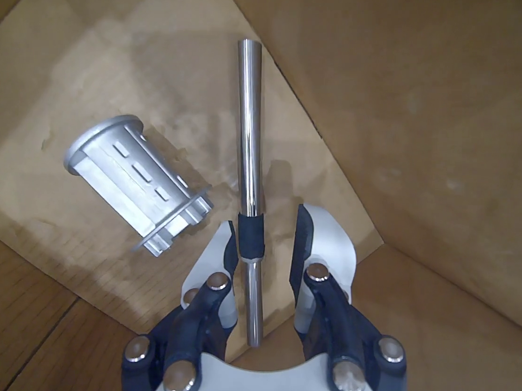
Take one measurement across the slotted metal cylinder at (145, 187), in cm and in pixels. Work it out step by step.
Actual size: about 6.8 cm
Edge pixels: (88, 129), (185, 228)
Apparent size = sqrt((185 - 88)^2 + (228 - 129)^2) = 139 px
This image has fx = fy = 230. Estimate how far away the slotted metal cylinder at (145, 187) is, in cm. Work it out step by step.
Distance = focal length * actual size / apparent size = 230 * 6.8 / 139 = 11.3 cm
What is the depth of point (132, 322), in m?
0.188
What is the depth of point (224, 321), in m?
0.087
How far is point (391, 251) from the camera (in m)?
0.207
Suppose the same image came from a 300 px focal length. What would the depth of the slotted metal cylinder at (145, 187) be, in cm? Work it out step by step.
Distance = focal length * actual size / apparent size = 300 * 6.8 / 139 = 14.7 cm
